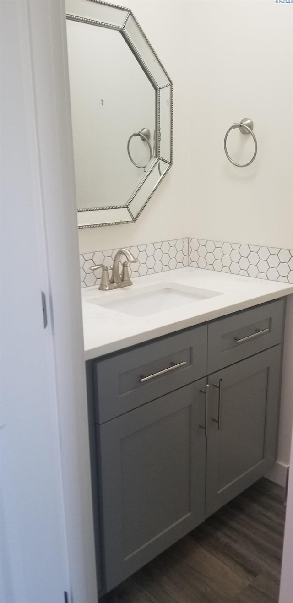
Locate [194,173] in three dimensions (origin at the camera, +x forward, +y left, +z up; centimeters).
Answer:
(216, -22, 60)

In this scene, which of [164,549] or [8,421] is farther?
[164,549]

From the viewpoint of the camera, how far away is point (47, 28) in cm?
86

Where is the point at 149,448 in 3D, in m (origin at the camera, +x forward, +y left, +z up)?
(1.42, -0.01, -0.46)

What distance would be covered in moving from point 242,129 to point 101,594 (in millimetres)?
1743

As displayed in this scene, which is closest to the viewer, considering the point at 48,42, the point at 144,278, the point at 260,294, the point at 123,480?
the point at 48,42

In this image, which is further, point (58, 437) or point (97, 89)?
point (97, 89)

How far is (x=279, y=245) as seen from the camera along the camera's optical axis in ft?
6.20

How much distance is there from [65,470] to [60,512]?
4.8 inches

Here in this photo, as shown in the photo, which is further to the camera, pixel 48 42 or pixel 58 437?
pixel 58 437

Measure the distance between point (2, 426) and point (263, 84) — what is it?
62.5 inches

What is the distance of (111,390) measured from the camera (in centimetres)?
126

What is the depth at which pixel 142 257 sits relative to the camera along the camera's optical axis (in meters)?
2.04

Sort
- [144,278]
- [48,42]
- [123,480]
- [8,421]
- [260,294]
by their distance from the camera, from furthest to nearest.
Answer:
[144,278]
[260,294]
[123,480]
[8,421]
[48,42]

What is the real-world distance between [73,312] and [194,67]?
1525mm

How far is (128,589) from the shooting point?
1550mm

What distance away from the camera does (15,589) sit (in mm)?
1110

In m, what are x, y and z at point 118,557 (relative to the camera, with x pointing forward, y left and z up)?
(1.38, 0.08, -0.77)

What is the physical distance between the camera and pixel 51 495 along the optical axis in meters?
1.14

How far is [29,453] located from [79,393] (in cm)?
18

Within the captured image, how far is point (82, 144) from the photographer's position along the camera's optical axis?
67.2 inches

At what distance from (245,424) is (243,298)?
0.51 m

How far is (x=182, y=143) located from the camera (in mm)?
2111
